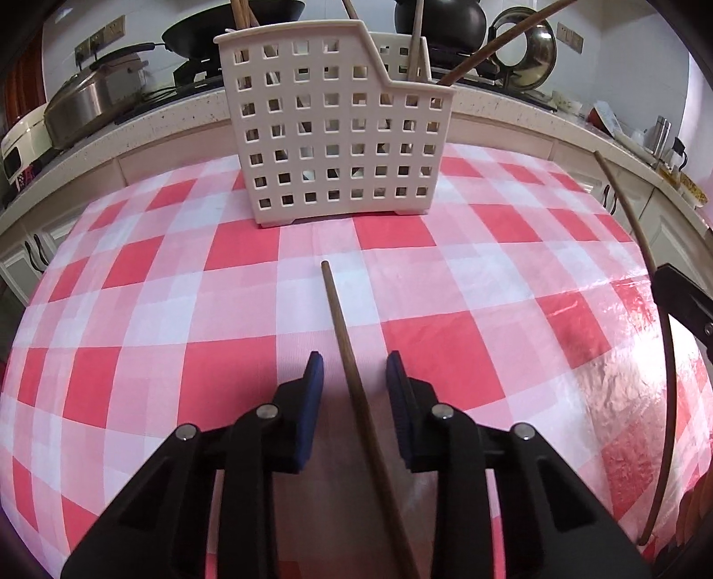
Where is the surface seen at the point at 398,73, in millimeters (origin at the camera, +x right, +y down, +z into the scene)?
(37, -188, 177)

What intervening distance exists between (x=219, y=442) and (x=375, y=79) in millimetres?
190

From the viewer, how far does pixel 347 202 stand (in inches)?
7.77

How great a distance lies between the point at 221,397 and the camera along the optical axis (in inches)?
4.66

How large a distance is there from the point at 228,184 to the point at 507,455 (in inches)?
12.21

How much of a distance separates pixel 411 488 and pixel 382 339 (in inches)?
3.04

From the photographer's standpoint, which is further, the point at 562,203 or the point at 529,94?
the point at 529,94

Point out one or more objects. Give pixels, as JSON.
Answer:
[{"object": "tablecloth", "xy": [624, 392]}]

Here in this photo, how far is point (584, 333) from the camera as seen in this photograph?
0.14m

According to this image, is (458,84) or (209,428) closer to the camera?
(209,428)

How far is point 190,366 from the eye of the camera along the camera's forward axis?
12.7cm

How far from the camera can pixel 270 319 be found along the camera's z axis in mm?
150

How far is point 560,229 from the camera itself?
223 mm

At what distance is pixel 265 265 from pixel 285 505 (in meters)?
0.14

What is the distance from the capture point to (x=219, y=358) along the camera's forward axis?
13.2 cm

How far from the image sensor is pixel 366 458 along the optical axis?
0.10 m

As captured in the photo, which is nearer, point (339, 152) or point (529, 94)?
point (339, 152)

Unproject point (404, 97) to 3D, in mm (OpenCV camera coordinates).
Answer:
(31, -121, 137)
